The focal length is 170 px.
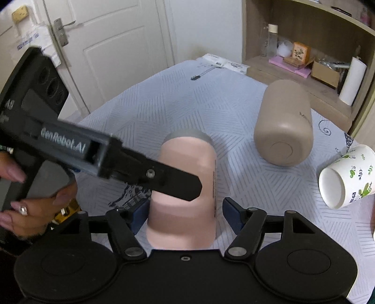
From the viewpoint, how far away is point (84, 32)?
701mm

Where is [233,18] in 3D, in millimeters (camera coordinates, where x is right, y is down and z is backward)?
(268, -839, -727)

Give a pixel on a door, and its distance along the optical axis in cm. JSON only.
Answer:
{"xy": [112, 47], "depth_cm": 90.3}

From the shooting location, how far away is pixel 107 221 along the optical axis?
8.3cm

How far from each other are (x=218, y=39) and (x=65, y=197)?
1.198 m

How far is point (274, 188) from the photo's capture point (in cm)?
18.3

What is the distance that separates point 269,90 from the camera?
0.202 m

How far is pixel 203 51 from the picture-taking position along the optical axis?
1.085m

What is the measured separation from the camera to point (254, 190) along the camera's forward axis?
185mm

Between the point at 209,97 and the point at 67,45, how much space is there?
3.402 feet

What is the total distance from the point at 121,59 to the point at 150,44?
0.854ft

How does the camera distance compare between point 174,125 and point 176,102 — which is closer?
point 174,125

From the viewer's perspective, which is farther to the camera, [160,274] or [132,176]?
[132,176]

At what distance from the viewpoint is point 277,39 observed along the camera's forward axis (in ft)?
1.695

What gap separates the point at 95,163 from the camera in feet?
0.199

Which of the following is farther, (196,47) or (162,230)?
(196,47)

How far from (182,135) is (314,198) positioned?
0.172 metres

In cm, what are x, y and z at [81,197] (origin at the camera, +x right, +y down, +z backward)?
(-14.2, 4.9, -19.9)
